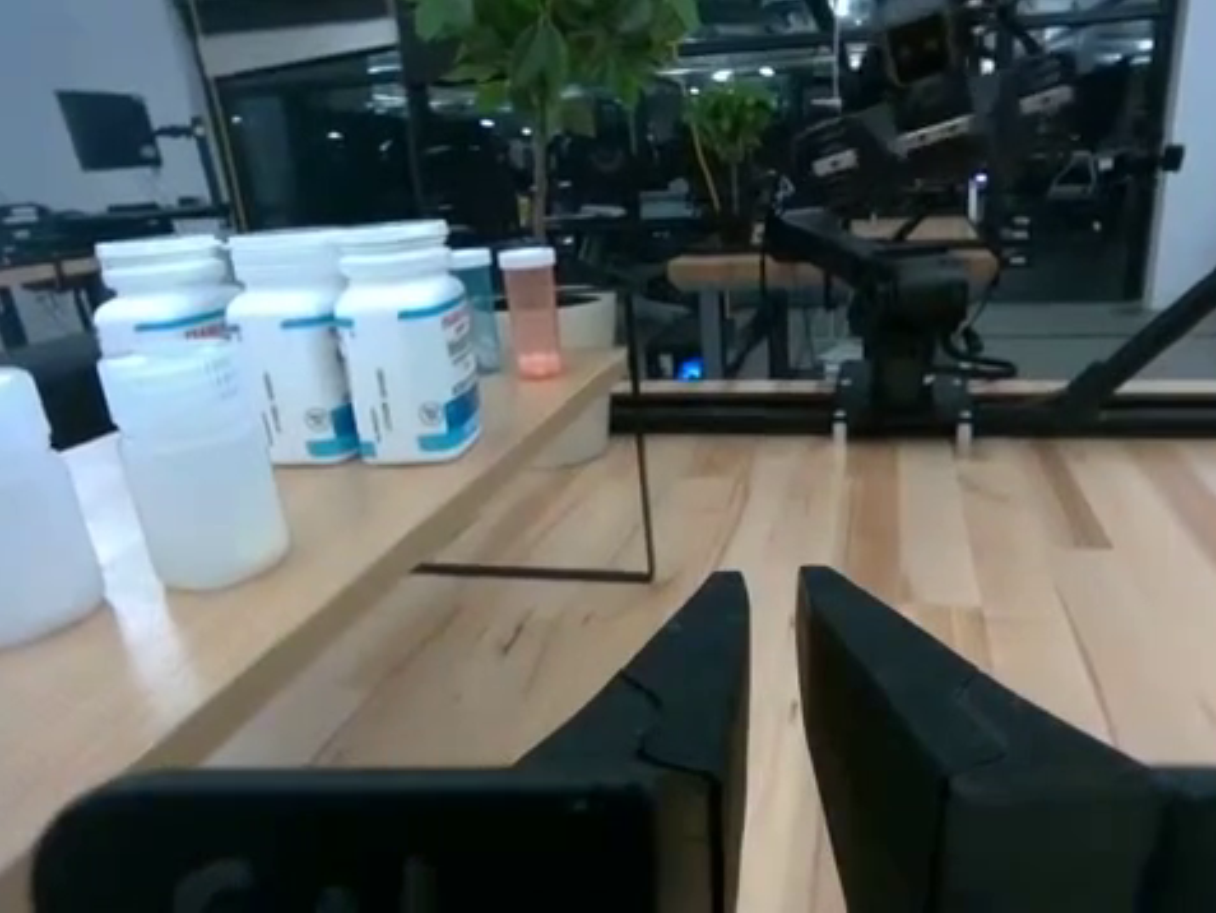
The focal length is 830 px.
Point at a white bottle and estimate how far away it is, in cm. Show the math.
Pixel: (404, 312)
Edge pixels: (392, 253), (425, 460)
Size in the image = √((425 - 392)² + (460 - 253)²) = 210 px
True size ≈ 7.3 cm
Distance = focal length · true size / size in the image = 830 · 7.3 / 210 = 28.9 cm
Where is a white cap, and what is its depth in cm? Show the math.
Pixel: (177, 391)
Edge pixels: (108, 407), (240, 382)
Size in the image = √((240 - 108)² + (407 - 382)²) = 134 px
True size ≈ 3.2 cm
Distance = focal length · true size / size in the image = 830 · 3.2 / 134 = 19.8 cm
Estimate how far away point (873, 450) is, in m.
0.717
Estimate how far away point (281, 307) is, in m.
0.285
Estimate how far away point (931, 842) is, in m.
0.060
